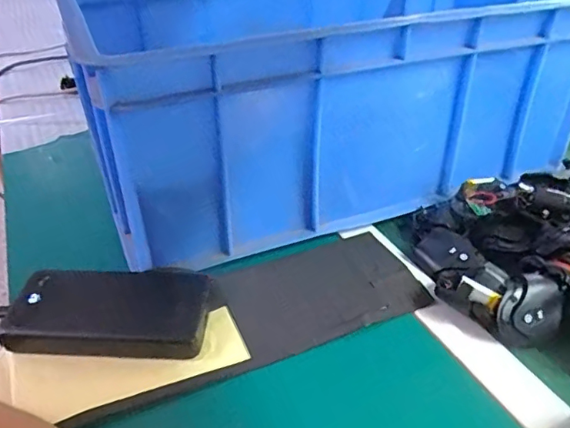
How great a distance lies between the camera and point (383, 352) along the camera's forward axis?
0.387m

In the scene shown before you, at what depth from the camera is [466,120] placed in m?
0.513

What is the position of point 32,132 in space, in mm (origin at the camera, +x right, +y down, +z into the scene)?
(-388, -125, 785)

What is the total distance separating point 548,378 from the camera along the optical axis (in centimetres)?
38.3

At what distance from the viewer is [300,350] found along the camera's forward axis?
1.276 feet

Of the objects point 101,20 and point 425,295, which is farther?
point 101,20

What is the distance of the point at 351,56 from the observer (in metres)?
0.412

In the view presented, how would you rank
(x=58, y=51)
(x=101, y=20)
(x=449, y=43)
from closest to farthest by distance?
(x=449, y=43), (x=101, y=20), (x=58, y=51)

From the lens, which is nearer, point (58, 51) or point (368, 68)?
point (368, 68)

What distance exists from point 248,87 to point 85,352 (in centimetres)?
23.6

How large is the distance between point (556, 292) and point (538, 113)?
0.242 meters

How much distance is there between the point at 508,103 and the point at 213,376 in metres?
0.396

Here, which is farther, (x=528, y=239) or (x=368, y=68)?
(x=528, y=239)

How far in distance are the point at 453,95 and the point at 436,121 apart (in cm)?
2.8

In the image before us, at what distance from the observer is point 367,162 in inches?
19.54

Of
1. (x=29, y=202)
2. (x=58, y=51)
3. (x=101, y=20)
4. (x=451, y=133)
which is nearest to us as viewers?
(x=451, y=133)

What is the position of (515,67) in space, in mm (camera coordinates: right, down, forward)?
(226, -144, 508)

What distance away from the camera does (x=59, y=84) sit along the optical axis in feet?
2.885

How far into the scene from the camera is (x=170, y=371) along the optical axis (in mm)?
376

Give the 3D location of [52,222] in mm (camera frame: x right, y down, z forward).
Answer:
(-347, 12, 765)

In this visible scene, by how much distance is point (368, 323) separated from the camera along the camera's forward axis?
410 millimetres

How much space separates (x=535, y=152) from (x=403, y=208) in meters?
0.179

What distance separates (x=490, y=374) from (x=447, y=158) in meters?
0.235
